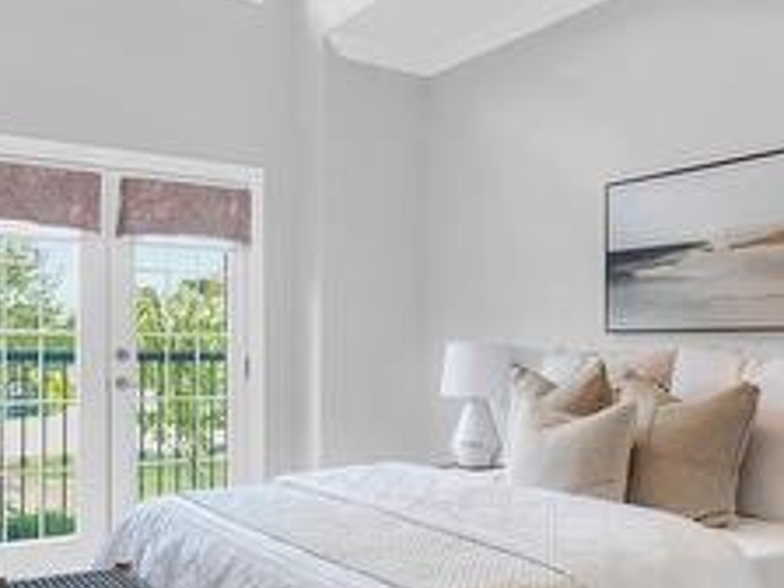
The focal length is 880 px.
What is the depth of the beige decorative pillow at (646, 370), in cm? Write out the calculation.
Edge pixels: (616, 370), (674, 370)
Real size: about 21.6 cm
Apparent size = 674 - 616 = 58 px
Depth = focal length * real size / apparent size = 880 * 21.6 / 58 = 327.7 cm
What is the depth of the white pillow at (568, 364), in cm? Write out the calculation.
Edge pixels: (538, 365), (598, 358)
Real size: about 25.4 cm
Apparent size = sqrt((598 - 538)^2 + (365 - 358)^2) = 60 px
Depth = focal length * real size / apparent size = 880 * 25.4 / 60 = 372.5 cm
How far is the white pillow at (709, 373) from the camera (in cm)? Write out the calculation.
Edge pixels: (672, 372), (745, 372)
Real size: about 25.9 cm
Apparent size = 745 - 672 = 73 px
Depth = focal length * real size / apparent size = 880 * 25.9 / 73 = 312.2 cm
